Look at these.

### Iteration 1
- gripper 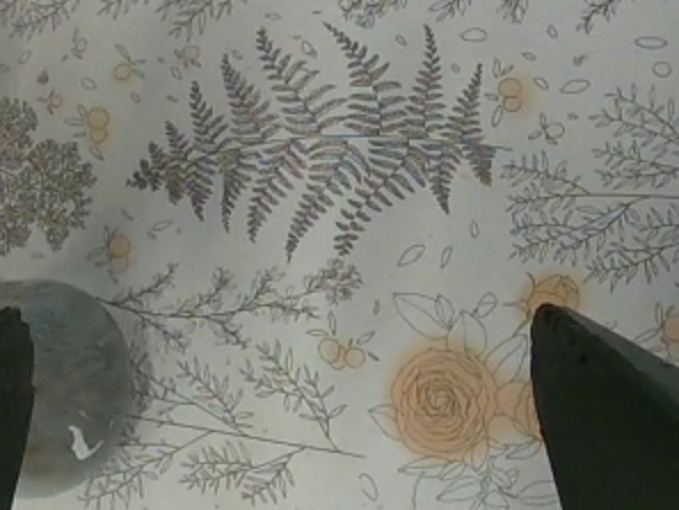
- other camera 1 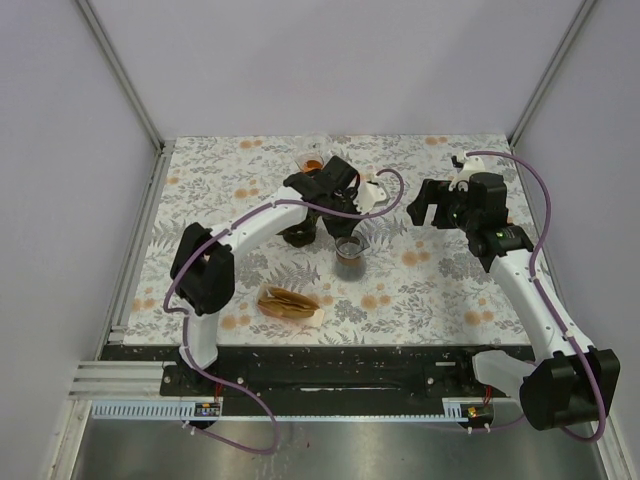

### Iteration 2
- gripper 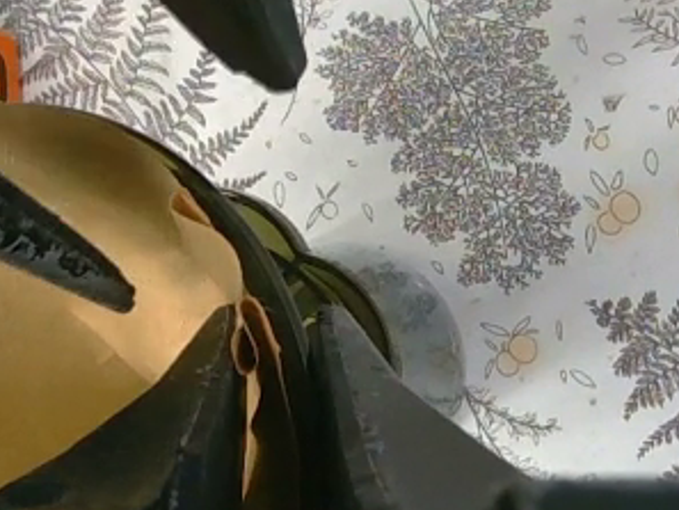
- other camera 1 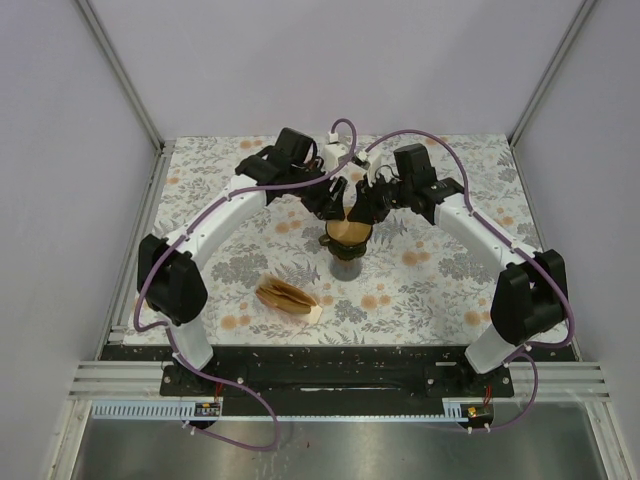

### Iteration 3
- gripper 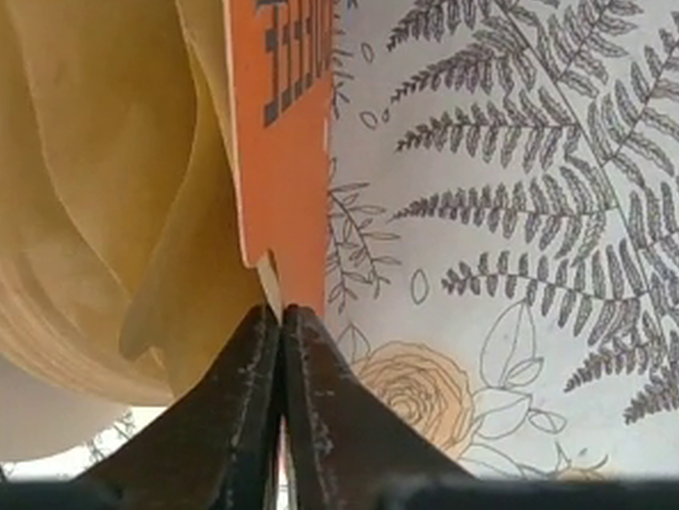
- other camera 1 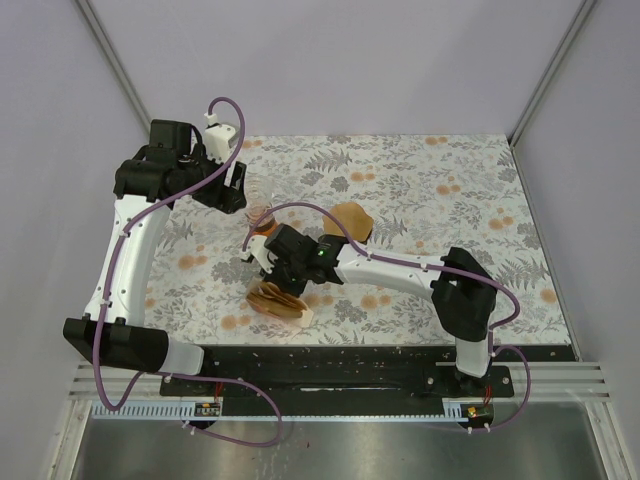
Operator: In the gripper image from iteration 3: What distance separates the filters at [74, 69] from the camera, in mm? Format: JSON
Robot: {"answer_mm": 129}
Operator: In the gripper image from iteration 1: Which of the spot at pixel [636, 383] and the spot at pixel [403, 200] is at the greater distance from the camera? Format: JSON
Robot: {"answer": "spot at pixel [403, 200]"}
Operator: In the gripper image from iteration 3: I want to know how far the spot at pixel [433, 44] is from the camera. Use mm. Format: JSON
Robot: {"answer_mm": 223}
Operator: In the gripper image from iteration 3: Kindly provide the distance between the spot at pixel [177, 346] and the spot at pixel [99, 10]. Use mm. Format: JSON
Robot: {"answer_mm": 53}
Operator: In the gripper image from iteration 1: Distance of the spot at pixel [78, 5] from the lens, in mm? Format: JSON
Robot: {"answer_mm": 410}
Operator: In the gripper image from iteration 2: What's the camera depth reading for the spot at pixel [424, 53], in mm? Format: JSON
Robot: {"answer_mm": 335}
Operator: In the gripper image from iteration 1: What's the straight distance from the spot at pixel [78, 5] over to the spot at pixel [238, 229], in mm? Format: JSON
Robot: {"answer_mm": 137}
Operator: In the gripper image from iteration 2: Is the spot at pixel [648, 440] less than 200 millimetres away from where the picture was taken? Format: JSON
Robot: {"answer": false}
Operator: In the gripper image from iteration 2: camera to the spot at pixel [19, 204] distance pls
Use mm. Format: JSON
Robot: {"answer_mm": 101}
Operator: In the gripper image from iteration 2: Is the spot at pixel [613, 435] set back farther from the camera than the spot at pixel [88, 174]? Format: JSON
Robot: {"answer": true}
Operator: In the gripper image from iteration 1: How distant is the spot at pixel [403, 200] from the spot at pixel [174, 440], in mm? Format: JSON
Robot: {"answer_mm": 137}
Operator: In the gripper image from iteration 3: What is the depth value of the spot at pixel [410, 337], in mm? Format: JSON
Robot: {"answer_mm": 244}
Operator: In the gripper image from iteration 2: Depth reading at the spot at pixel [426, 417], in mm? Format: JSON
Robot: {"answer_mm": 96}
